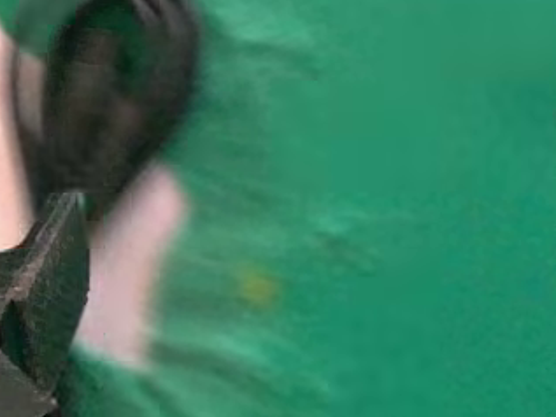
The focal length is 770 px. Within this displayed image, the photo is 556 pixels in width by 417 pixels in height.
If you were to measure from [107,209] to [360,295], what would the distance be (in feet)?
0.317

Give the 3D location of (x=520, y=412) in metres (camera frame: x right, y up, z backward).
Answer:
(0.083, -0.070, -0.263)

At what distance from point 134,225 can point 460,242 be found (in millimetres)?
116

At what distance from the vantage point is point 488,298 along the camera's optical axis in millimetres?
262

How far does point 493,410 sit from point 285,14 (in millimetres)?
155

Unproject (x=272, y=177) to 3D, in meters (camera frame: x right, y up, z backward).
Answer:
(-0.002, 0.011, -0.270)

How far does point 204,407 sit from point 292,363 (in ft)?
0.120

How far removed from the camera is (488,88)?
255 mm

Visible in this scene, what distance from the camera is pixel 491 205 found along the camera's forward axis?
0.259 metres

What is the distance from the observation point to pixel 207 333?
0.279 m

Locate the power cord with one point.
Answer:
(104, 77)

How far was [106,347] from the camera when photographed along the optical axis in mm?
285

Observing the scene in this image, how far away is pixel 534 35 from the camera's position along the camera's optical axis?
0.251 m

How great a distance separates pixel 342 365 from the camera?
27.2cm

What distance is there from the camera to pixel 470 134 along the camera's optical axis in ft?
0.845
